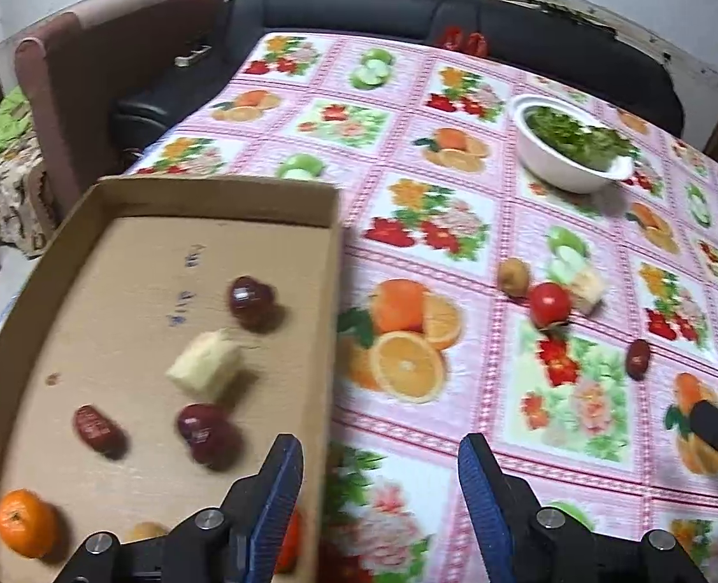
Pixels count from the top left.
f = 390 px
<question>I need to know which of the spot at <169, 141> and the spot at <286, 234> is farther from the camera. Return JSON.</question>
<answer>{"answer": "spot at <169, 141>"}</answer>
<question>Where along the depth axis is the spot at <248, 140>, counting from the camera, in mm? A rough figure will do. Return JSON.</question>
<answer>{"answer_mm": 371}</answer>
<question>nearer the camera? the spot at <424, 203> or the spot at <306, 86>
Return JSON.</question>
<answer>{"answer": "spot at <424, 203>"}</answer>
